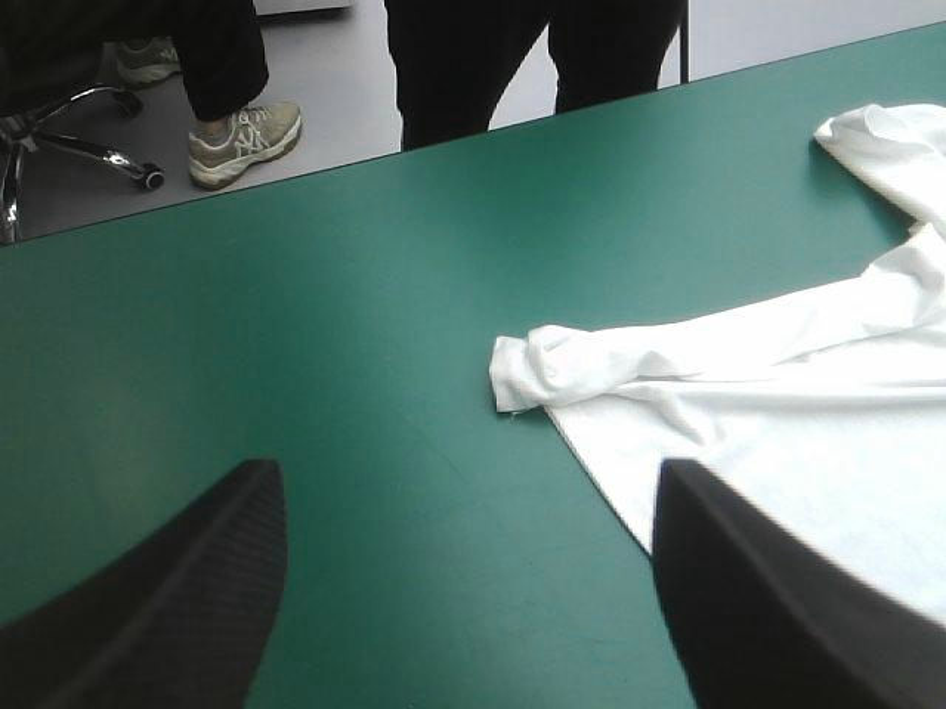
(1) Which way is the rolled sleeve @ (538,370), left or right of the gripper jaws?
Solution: right
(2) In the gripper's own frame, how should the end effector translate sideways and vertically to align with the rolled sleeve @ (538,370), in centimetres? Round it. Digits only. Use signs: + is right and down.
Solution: [5, 14]
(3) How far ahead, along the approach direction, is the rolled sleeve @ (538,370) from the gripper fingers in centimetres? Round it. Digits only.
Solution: 37
